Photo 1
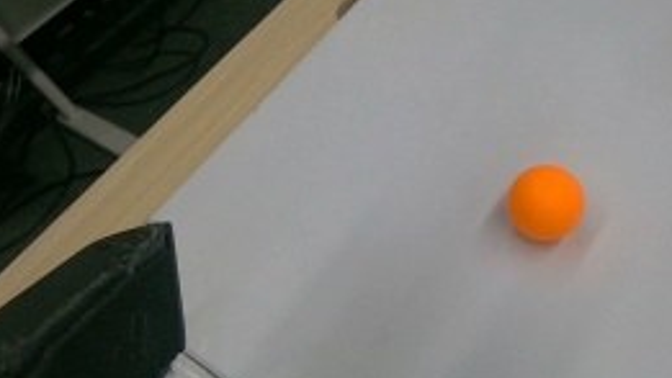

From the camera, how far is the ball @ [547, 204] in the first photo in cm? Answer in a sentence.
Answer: The ball @ [547, 204] in the first photo has a depth from the camera of 28.4 cm.
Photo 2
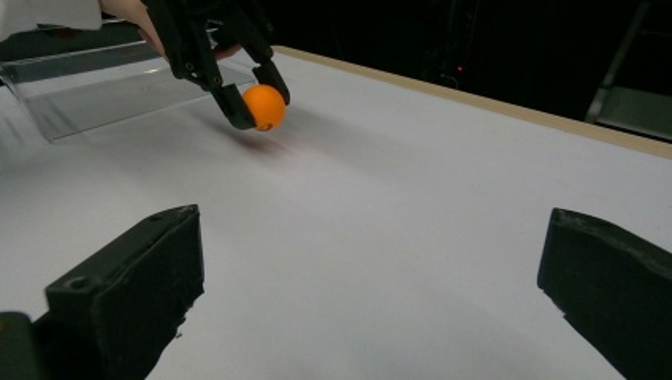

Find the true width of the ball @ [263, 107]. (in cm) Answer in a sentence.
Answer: To grasp the ball @ [263, 107], the gripper must open about 3.0 cm.
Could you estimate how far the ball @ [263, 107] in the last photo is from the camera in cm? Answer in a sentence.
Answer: Looking through the camera, the ball @ [263, 107] in the last photo is about 28.9 cm away.
